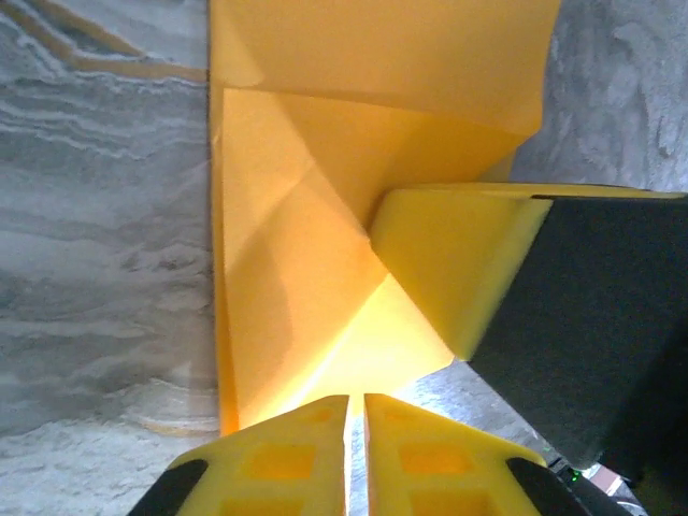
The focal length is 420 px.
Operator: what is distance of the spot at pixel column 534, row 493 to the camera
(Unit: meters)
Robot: The spot at pixel column 534, row 493 sits about 0.054 meters away.
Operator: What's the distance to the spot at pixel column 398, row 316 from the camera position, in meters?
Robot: That's 0.131 meters.
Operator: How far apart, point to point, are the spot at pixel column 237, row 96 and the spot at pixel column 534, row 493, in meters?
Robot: Straight line: 0.076 meters.
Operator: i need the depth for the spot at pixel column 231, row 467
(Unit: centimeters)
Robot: The depth is 6.2 centimeters.
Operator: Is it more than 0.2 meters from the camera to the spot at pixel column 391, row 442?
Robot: No
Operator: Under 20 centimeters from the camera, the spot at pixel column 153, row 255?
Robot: Yes
